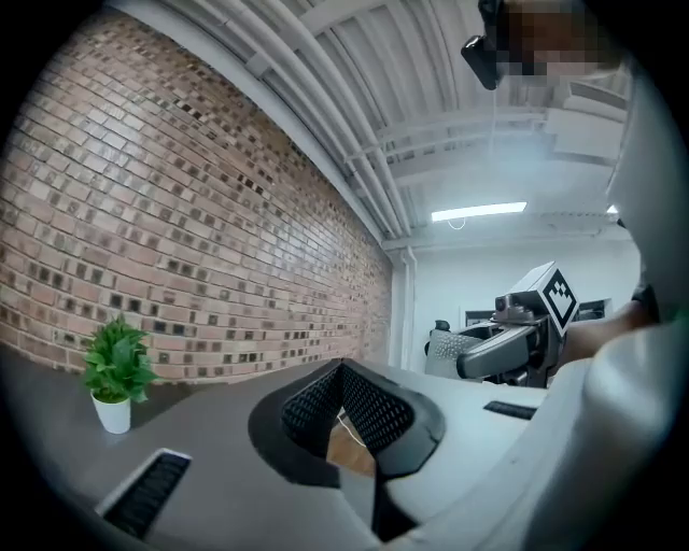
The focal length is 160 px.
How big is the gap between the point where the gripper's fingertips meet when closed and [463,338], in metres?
0.117

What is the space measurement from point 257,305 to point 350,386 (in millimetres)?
842

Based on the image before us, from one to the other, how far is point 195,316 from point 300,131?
4.880 ft

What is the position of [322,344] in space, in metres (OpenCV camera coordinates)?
(-0.166, 0.560, 1.236)

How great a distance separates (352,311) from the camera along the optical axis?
5.574 ft

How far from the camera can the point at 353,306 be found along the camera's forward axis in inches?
68.19

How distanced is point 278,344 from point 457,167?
7.345 ft

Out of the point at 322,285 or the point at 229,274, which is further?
the point at 322,285

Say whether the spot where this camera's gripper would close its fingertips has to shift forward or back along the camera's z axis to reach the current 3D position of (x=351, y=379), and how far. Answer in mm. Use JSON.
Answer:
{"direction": "back", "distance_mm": 24}

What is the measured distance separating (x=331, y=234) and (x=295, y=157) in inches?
27.21

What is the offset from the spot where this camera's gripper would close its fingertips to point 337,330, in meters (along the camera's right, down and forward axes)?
(-0.059, 0.456, 1.324)

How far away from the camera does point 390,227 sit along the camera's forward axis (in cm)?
237.8

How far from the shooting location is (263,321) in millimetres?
809

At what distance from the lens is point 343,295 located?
156.8 centimetres

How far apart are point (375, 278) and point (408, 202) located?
1.295 m

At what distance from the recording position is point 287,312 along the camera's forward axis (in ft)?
3.162

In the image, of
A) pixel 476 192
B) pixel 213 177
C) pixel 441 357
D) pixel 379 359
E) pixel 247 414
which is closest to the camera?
pixel 247 414

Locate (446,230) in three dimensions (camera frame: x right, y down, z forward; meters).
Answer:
(1.674, -0.722, 2.335)

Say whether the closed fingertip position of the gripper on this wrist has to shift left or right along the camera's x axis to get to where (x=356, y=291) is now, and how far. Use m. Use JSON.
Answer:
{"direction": "right", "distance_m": 0.147}

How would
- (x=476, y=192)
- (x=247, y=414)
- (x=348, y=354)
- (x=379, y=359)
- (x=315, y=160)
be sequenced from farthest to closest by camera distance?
(x=379, y=359)
(x=476, y=192)
(x=348, y=354)
(x=315, y=160)
(x=247, y=414)

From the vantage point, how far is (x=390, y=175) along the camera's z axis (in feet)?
4.819

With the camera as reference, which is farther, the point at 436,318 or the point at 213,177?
the point at 436,318

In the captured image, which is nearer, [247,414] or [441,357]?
[247,414]

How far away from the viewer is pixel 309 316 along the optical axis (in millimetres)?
1128

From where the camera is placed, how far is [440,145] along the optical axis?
1345 millimetres

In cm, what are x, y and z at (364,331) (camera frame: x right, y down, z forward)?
(26.4, 70.9, 194.7)

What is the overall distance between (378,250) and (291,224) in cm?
181.4
